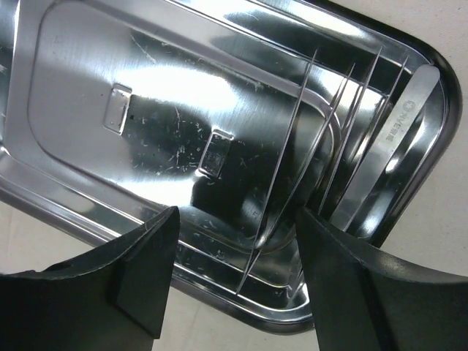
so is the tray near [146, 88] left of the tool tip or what yes
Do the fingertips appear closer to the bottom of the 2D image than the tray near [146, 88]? yes
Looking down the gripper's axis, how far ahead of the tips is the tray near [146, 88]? 2.0 in
